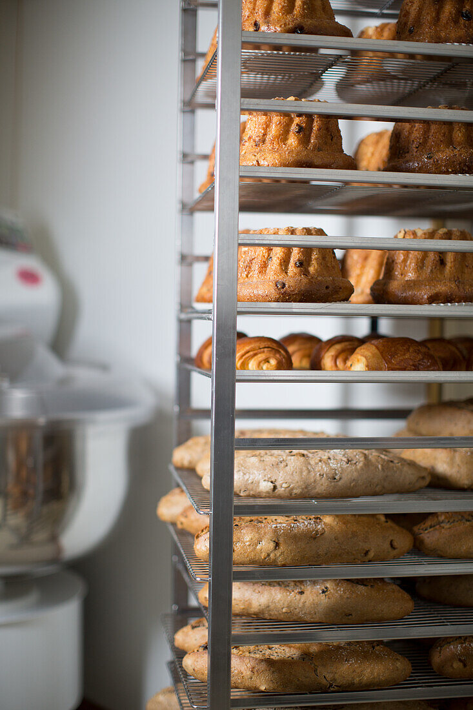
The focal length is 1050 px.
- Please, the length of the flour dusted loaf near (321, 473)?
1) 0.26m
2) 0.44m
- 1
